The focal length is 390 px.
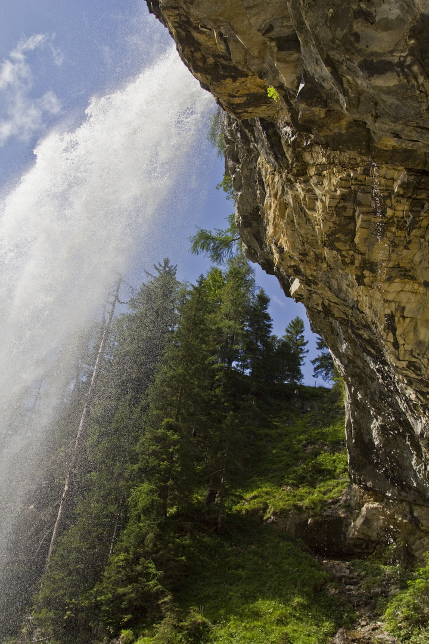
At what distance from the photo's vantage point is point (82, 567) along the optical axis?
13820 millimetres

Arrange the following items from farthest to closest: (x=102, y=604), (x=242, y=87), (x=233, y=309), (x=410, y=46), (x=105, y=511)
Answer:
(x=233, y=309) > (x=105, y=511) > (x=102, y=604) > (x=242, y=87) > (x=410, y=46)

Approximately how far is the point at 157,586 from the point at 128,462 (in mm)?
5010

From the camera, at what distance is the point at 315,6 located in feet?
16.1

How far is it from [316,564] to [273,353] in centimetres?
1817

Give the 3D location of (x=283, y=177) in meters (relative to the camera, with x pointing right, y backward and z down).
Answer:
(1.65, -9.45, -3.46)

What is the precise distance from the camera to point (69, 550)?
46.8ft

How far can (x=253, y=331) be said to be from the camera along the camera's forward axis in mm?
29094

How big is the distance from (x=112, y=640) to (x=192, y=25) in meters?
15.8

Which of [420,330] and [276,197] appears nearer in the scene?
[420,330]

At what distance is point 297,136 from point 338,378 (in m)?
19.9

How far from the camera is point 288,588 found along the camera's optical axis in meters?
12.4

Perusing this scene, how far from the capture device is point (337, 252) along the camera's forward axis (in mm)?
9141

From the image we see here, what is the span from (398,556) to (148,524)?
27.8 feet

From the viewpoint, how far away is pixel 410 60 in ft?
15.7

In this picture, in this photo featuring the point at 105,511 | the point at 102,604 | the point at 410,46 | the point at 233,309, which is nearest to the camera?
the point at 410,46

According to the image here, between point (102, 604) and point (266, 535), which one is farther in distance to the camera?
point (266, 535)

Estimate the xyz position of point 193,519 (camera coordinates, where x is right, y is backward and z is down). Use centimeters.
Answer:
(-89, -1650, 827)

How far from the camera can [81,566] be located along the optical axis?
13.8 m

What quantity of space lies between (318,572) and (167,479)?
6.00m

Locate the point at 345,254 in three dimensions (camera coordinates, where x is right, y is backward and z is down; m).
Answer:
(3.02, -9.02, -1.54)

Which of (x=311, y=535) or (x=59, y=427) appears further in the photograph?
(x=59, y=427)

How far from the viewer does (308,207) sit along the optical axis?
913 cm
